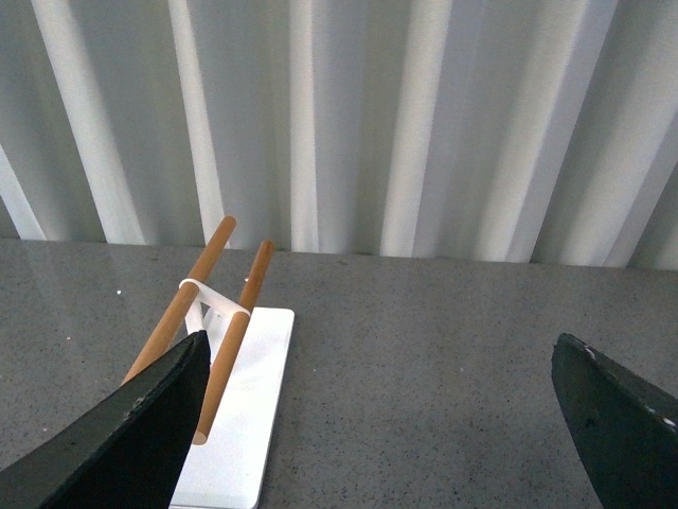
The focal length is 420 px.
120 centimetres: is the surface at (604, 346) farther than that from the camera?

No

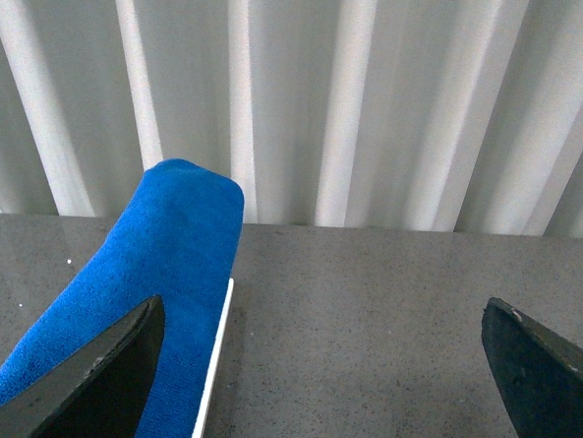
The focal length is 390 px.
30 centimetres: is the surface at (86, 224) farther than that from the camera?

Yes

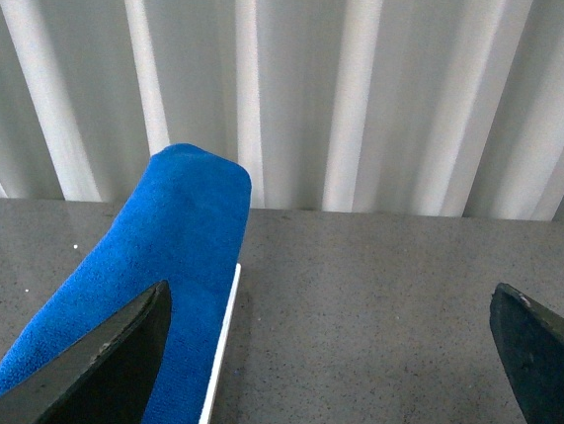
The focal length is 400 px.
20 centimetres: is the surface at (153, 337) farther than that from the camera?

No

